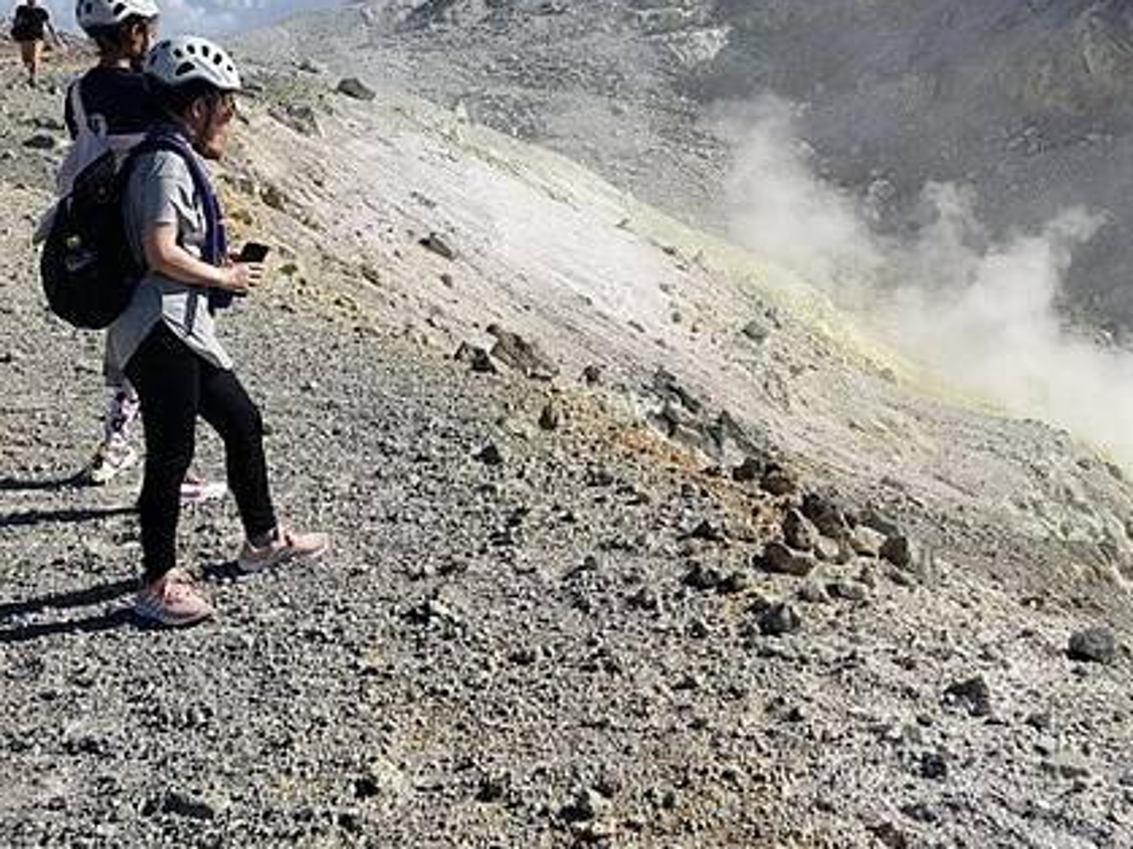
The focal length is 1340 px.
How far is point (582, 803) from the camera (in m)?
5.195
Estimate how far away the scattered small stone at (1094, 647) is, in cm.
791.0
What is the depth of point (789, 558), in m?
7.680
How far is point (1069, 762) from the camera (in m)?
6.312
